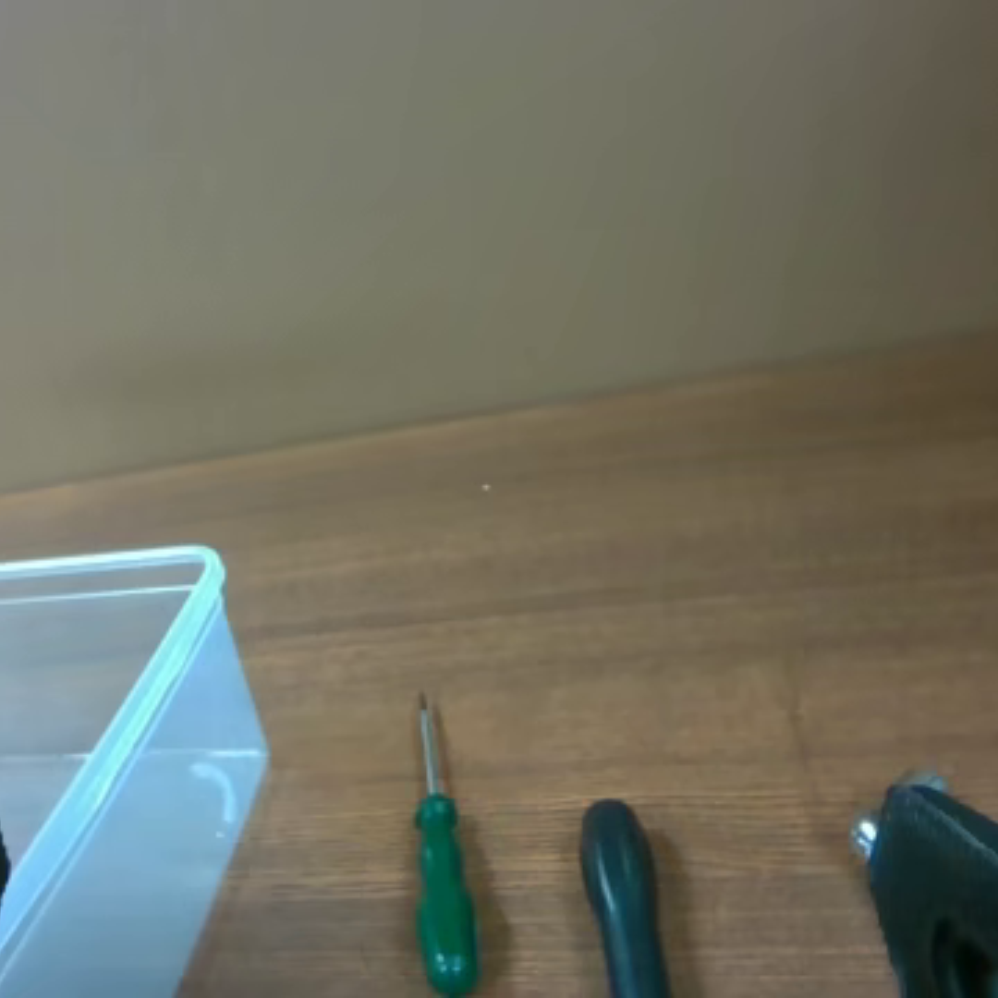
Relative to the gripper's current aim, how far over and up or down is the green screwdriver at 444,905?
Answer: Right 0.0 in, down 6.4 in
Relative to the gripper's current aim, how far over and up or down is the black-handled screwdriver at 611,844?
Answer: Right 2.1 in, down 5.9 in
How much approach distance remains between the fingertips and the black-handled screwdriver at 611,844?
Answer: ~5.6 in
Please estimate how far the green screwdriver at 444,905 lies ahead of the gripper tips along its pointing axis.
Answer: ~5.2 in
